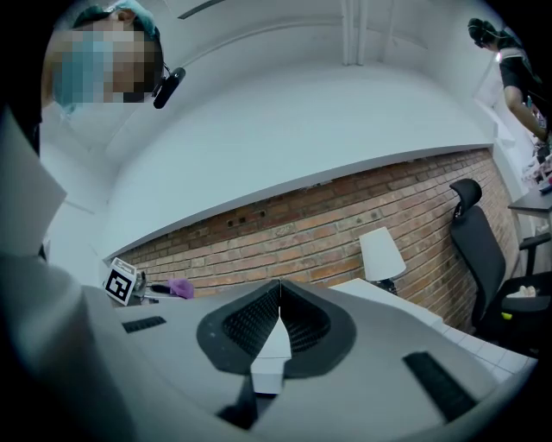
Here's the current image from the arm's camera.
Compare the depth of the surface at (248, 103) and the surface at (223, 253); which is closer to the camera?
the surface at (223, 253)
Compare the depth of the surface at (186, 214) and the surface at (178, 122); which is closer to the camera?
the surface at (186, 214)
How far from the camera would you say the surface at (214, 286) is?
0.625 metres
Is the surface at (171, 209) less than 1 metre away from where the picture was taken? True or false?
true
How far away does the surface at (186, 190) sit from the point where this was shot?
0.675 metres
